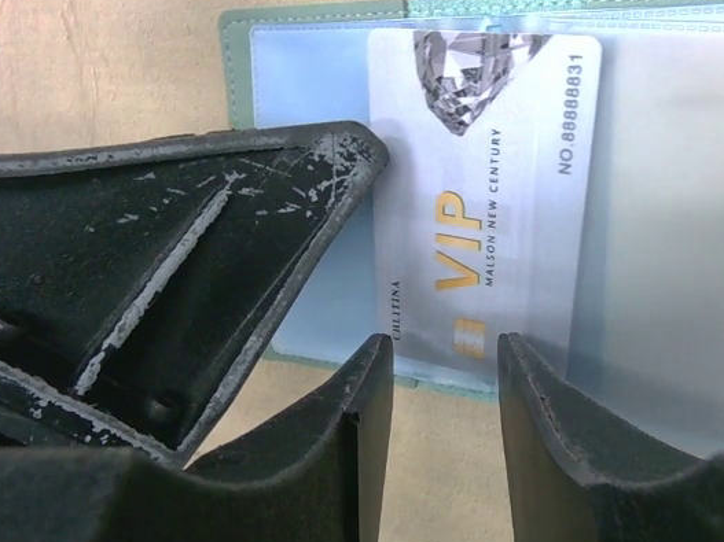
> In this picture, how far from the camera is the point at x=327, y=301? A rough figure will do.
18 centimetres
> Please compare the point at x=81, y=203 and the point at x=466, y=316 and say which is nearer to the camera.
the point at x=81, y=203
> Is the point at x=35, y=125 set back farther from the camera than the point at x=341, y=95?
yep
